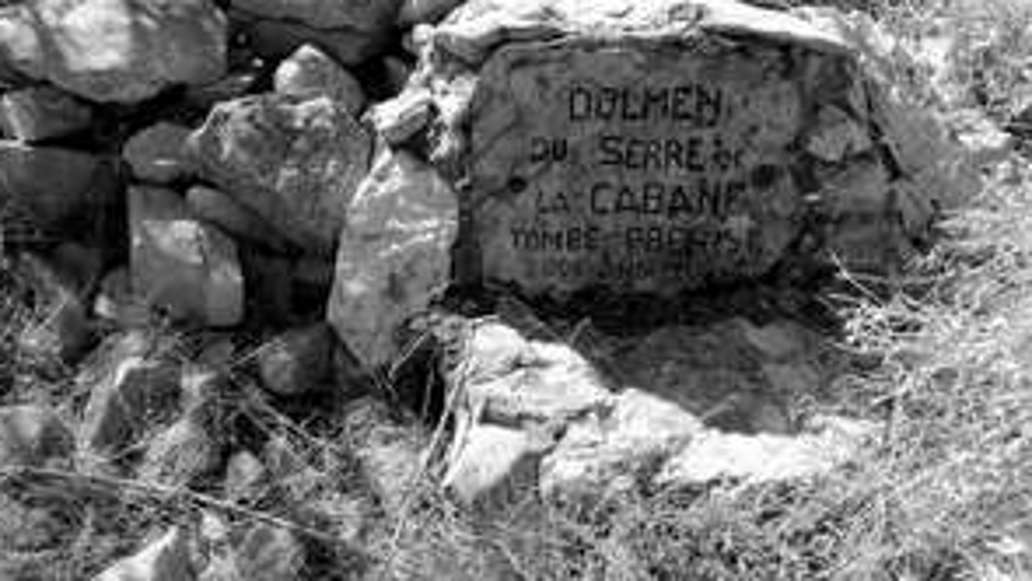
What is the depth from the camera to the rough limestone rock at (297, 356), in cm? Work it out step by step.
Edge pixels: (252, 360), (333, 360)
Actual span across the view ≈ 14.9 cm
Apparent span = 333 − 252 = 81 px
Focal length ≈ 1900 px
Depth = focal length × actual span ÷ apparent span = 1900 × 14.9 ÷ 81 = 349.5 cm
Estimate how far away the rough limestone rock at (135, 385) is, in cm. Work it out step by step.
Edge pixels: (152, 335), (108, 453)
Actual span across the view ≈ 22.6 cm
Apparent span = √((152 − 108)² + (453 − 335)²) = 126 px
Depth = focal length × actual span ÷ apparent span = 1900 × 22.6 ÷ 126 = 340.8 cm
